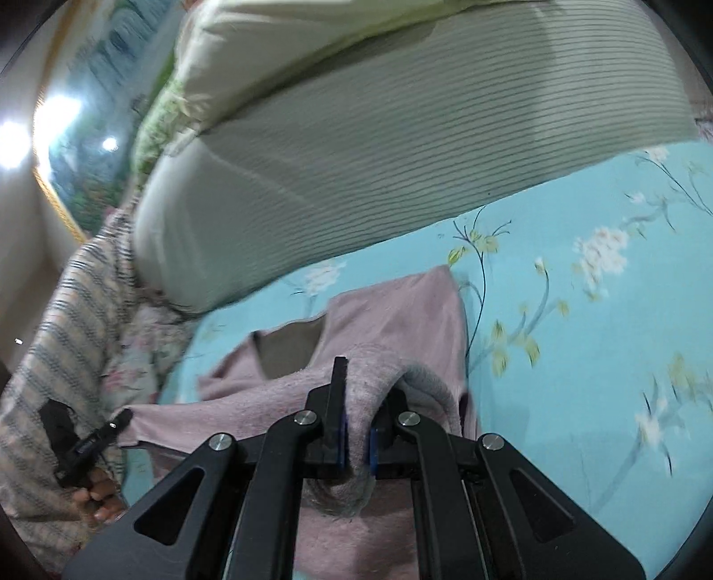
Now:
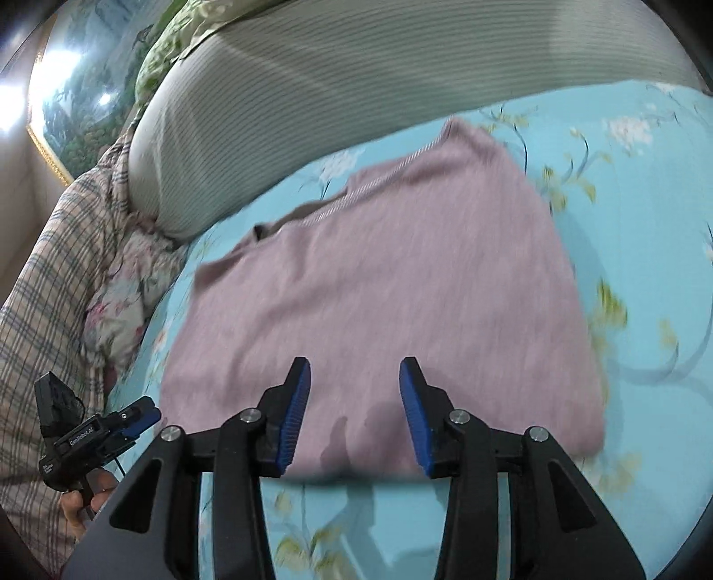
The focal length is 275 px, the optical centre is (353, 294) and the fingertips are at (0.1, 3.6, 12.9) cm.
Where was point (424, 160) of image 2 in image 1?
[391, 301]
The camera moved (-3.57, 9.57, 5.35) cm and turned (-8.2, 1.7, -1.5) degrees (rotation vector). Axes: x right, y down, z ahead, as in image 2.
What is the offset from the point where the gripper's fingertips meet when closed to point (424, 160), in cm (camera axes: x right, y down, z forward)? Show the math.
Same point in image 1: (391, 301)
Lens distortion: too large to triangulate
Estimated depth ≈ 23.7 cm
Right of the camera ≈ 6.9 cm
Down from the camera ≈ -12.9 cm
From the fingertips = (right, down, depth) − fingertips = (6.9, -12.9, 23.7) − (0.1, 3.6, 12.9) = (6.8, -16.5, 10.8) cm
Would the fingertips close on that exact spot? no
